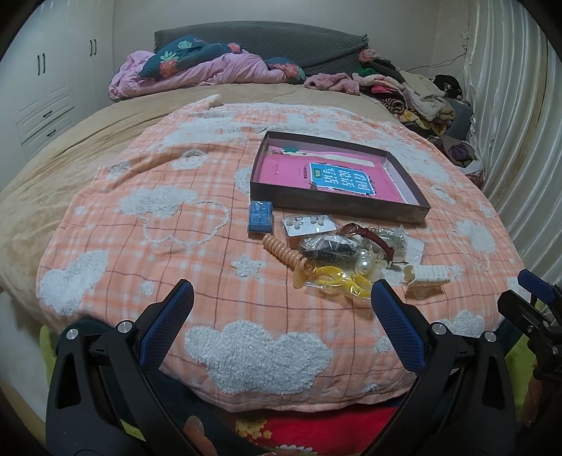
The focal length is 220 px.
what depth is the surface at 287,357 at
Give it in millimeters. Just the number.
193
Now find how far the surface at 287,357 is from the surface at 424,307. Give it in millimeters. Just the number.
190
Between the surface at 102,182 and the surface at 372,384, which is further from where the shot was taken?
surface at 102,182
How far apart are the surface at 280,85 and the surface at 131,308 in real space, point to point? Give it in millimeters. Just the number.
1542
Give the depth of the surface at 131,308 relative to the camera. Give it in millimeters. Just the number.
196
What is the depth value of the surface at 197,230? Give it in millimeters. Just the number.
275
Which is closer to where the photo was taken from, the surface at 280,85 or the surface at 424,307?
surface at 424,307
